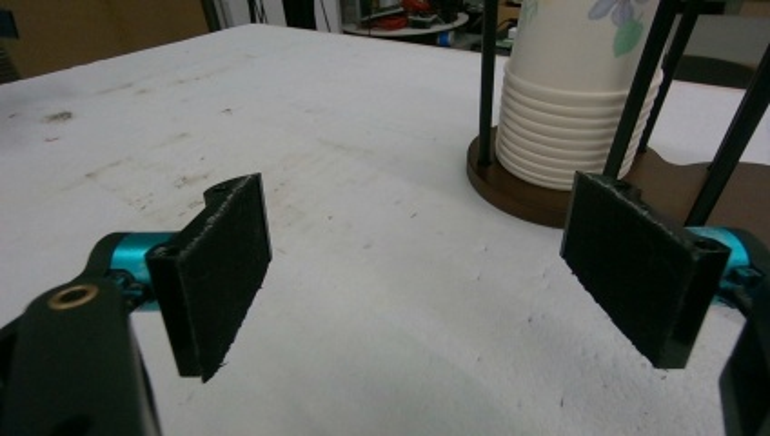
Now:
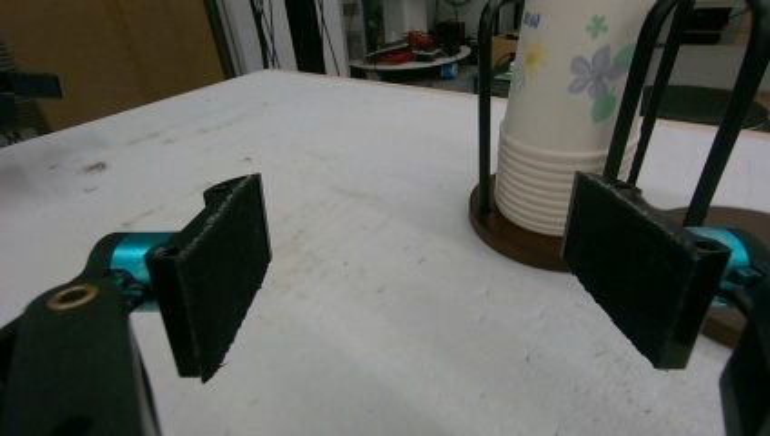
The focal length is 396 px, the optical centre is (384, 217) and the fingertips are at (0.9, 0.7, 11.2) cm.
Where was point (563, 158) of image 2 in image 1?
[576, 99]
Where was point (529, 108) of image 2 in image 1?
[541, 39]
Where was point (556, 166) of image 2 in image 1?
[567, 108]
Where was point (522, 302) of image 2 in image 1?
[523, 260]
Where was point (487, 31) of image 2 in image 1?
out of view
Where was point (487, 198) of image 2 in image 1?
[487, 152]
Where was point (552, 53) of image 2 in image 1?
out of view
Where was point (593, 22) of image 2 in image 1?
out of view
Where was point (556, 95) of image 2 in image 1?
[573, 22]
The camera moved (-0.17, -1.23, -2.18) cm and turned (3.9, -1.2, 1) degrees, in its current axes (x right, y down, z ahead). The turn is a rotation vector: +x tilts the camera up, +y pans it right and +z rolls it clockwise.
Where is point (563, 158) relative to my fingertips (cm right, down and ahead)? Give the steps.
Match in image 1: (576, 99)
Lens distortion: small
Corrected for the turn = (576, 99) rotated by (-3.9, 1.2, -1) degrees = (581, 123)
Parallax in y = 123 − 158 = -35 px
Pixels from centre = 123 − 217 = -94 px
Depth = (focal length × move down − pixels from centre × move ahead) / parallax = (396 × (-1.23) − (-94) × (-2.18)) / (-35) = (-487.08 − 204.92) / (-35) = -692 / (-35) = 19.8 cm
Right of the camera = (x − centre x) × depth / focal length = (563 − 384) × 19.8 / 396 = 9.0 cm
Down from the camera = (y − centre y) × depth / focal length = (158 − 217) × 19.8 / 396 = -3.0 cm
Offset = (right, down, depth) − fingertips = (9.0, -3.0, 19.8) − (0.9, 0.7, 11.2) = (8.1, -3.7, 8.6) cm
Would the fingertips close on that exact spot? no
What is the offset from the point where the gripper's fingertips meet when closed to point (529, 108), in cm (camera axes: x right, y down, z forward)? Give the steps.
Match in image 1: (541, 39)
Lens distortion: small
Corrected for the turn = (541, 39) rotated by (-3.9, 1.2, -1) degrees = (543, 66)
Parallax in y = 66 − 108 = -42 px
Pixels from centre = 66 − 217 = -151 px
Depth = (focal length × move down − pixels from centre × move ahead) / parallax = (396 × (-1.23) − (-151) × (-2.18)) / (-42) = (-487.08 − 329.18) / (-42) = -816.26 / (-42) = 19.4 cm
Right of the camera = (x − centre x) × depth / focal length = (529 − 384) × 19.4 / 396 = 7.1 cm
Down from the camera = (y − centre y) × depth / focal length = (108 − 217) × 19.4 / 396 = -5.3 cm
Offset = (right, down, depth) − fingertips = (7.1, -5.3, 19.4) − (0.9, 0.7, 11.2) = (6.2, -6.0, 8.2) cm
Would the fingertips close on that exact spot? no
